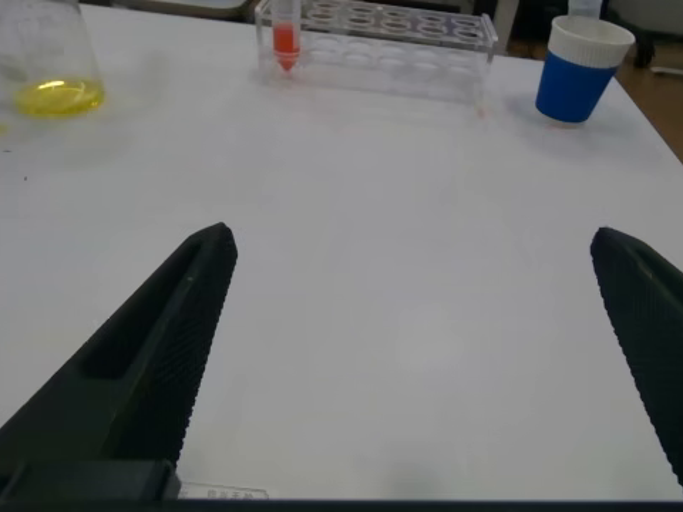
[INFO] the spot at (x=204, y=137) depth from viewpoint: 42.4 centimetres
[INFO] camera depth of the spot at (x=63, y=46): 40.3 centimetres
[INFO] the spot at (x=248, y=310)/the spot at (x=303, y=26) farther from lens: the spot at (x=303, y=26)
